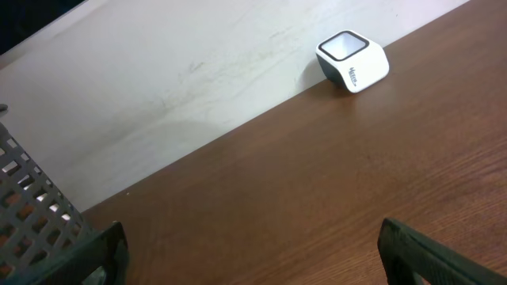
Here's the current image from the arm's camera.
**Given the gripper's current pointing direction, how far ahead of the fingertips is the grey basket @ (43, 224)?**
17cm forward.

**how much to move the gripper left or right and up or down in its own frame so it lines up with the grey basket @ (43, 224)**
Move the gripper 26cm left and 16cm down.

